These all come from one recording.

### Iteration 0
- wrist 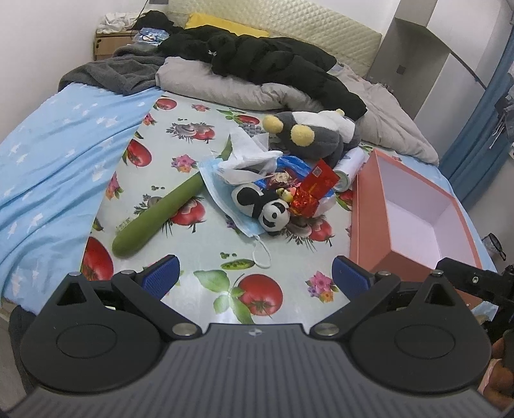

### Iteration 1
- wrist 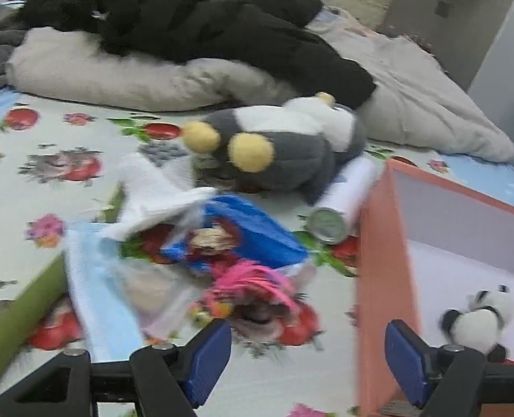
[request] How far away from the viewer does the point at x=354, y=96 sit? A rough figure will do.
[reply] Maybe 29 inches.
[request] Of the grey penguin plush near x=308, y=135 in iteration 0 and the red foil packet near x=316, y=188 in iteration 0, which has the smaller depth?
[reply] The red foil packet is nearer the lens.
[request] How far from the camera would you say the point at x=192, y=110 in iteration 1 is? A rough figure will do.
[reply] Close to 29 inches.
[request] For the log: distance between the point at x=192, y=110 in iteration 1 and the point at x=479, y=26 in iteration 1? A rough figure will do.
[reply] I'd say 73 inches.
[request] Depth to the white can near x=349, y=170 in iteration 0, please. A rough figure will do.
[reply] 22 inches from the camera.
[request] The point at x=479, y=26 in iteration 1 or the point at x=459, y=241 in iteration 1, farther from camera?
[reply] Looks like the point at x=479, y=26 in iteration 1.
